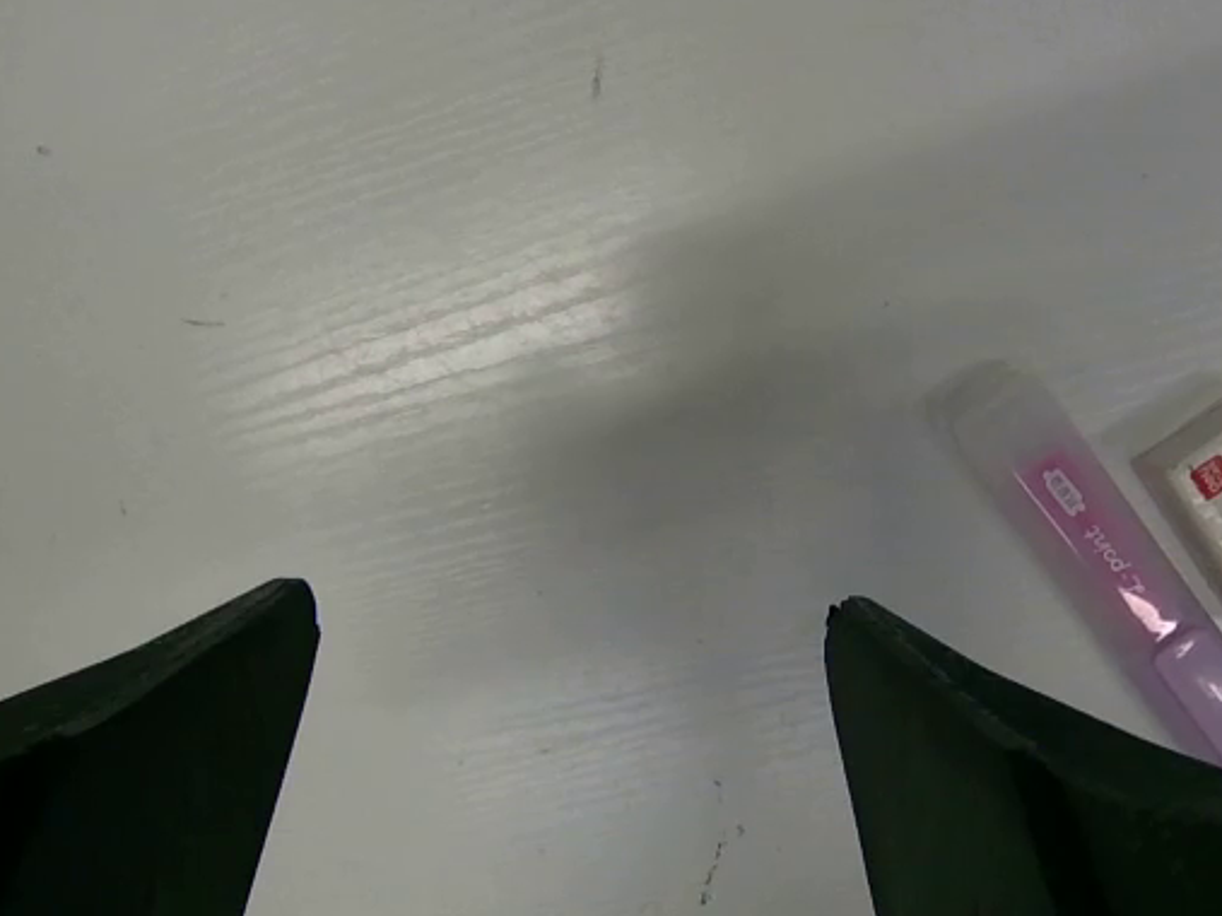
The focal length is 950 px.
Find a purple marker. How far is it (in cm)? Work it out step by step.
Pixel: (1018, 439)
Edge pixels: (1076, 600), (1155, 544)
Apparent size = sqrt((1155 - 1076)**2 + (600 - 544)**2) = 97 px
Physical size ~ 2.3 cm
Distance = focal length * physical size / apparent size = 950 * 2.3 / 97 = 22.5 cm
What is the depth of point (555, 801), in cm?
26.3
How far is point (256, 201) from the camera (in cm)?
23.5
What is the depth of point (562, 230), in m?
0.230
